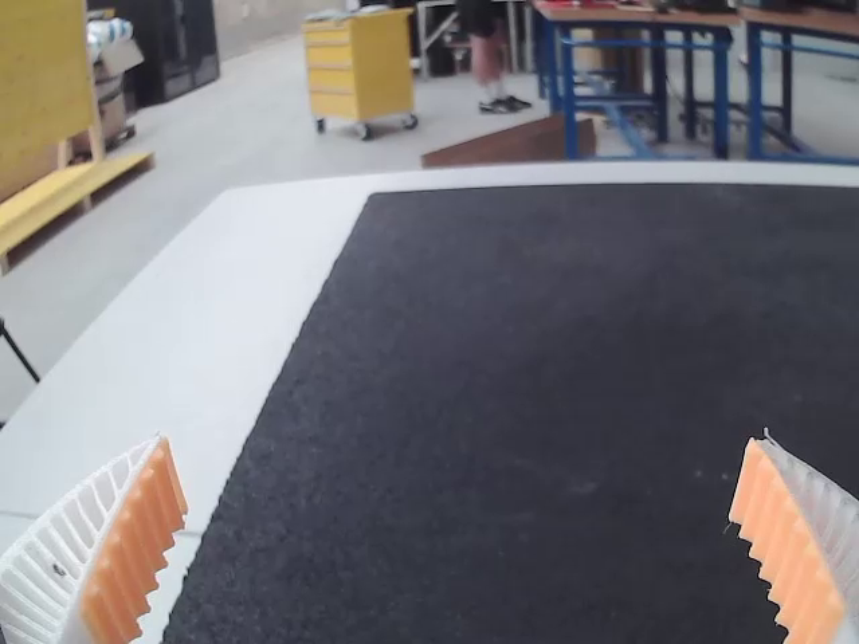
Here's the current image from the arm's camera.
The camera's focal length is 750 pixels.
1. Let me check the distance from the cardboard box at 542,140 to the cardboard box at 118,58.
approximately 388 cm
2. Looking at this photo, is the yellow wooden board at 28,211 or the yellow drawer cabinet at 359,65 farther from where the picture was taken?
the yellow drawer cabinet
